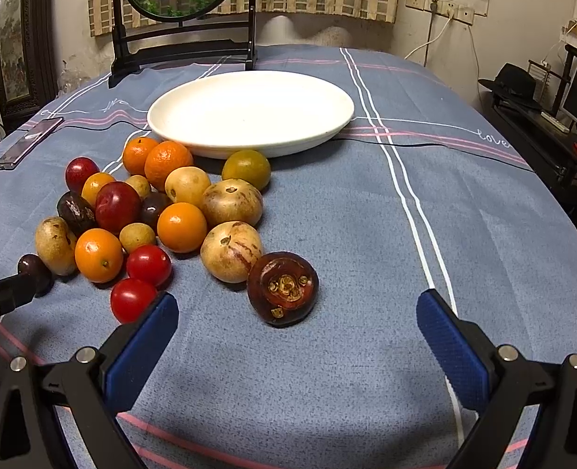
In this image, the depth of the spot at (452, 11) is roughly 82.7 centimetres.
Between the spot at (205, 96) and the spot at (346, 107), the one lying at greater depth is the spot at (205, 96).
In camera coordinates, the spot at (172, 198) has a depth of 21.6 centimetres.
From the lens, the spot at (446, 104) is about 40.6 centimetres away.
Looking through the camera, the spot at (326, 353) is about 14.8 centimetres away.
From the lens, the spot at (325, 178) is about 25.9 centimetres away.
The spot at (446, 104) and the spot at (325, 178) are 32.7 centimetres apart.
